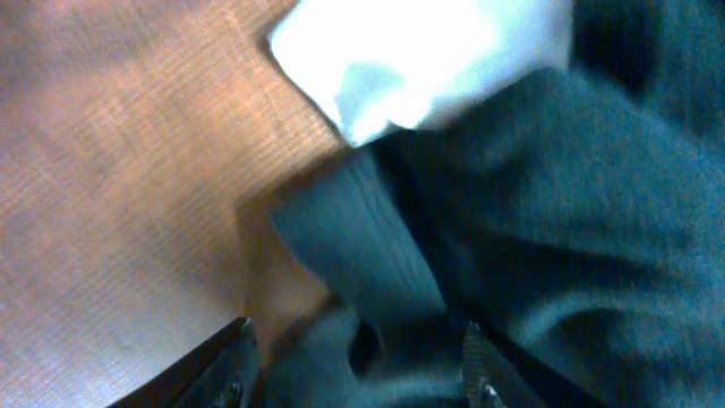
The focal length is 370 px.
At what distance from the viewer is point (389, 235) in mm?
105

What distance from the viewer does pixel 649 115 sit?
4.12 inches

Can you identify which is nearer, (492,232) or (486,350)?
(486,350)

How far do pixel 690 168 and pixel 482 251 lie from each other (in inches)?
2.39

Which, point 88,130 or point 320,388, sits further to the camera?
point 320,388

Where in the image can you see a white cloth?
[419, 57]

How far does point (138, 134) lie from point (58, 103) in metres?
0.016

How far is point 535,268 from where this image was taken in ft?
0.345

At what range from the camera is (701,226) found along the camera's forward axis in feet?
0.329

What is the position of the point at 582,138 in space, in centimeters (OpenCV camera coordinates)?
(6.2, -1.8, 10.1)

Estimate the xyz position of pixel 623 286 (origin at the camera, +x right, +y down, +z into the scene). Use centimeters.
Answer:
(7.3, 2.3, 10.0)

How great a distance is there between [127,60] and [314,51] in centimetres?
4.3

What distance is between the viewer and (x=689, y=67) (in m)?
0.104

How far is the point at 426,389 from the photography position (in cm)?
11.2

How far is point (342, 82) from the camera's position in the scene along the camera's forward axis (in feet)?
0.311

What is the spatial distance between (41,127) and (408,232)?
92 mm

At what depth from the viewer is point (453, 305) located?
4.34 inches
